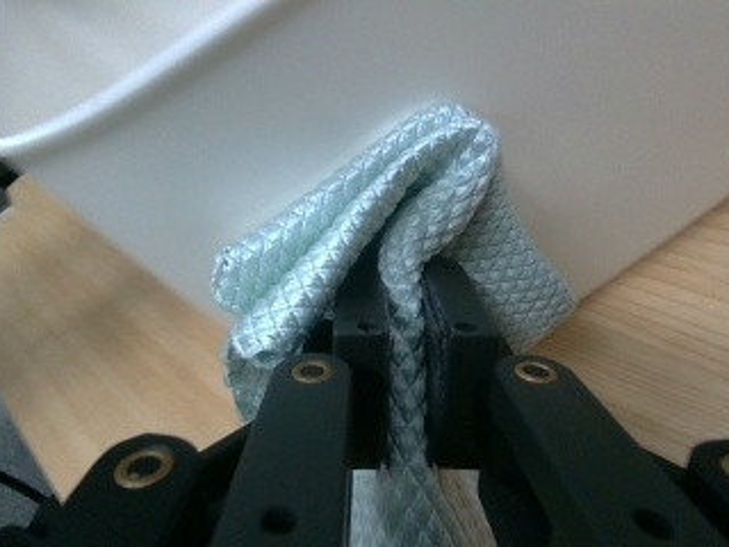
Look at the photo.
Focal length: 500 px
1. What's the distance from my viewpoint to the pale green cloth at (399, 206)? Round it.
10 cm
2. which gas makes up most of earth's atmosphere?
nitrogen
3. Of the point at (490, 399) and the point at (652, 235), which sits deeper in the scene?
the point at (652, 235)
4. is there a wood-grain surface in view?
yes, there is
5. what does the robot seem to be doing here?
It seems to be wiping a white surface with a cloth held in its gripper.
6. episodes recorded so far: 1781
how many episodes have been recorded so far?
1781 episodes have been recorded so far.
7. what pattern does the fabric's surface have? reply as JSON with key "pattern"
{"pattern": "diamond-shaped, scale-like texture"}
